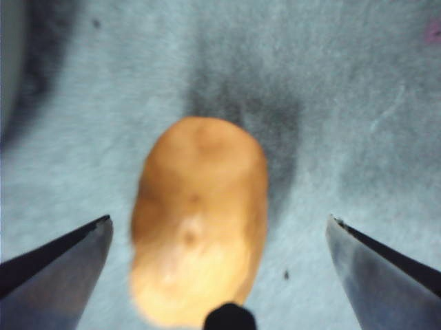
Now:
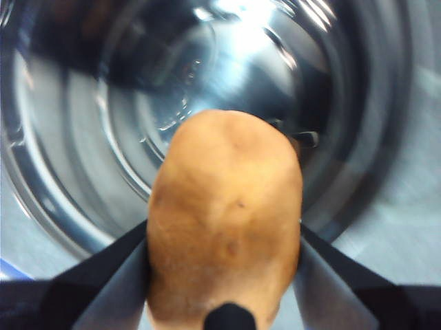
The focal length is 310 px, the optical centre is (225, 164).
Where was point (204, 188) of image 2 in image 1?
moved
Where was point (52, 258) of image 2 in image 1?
out of view
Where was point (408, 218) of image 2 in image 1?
[175, 58]
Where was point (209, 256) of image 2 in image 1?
moved
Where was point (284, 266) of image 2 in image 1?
moved
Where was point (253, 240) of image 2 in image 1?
moved
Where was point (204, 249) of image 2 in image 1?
moved
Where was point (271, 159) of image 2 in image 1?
moved
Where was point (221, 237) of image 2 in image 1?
moved
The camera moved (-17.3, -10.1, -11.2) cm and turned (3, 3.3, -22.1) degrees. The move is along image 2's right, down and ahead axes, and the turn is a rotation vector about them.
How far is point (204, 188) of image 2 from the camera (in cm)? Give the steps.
Same point in image 1: it moved, so can't triangulate
Estimated depth ≈ 9.0 cm
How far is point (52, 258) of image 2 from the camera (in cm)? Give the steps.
Same point in image 1: out of view, so can't triangulate
Estimated depth ≈ 34.8 cm
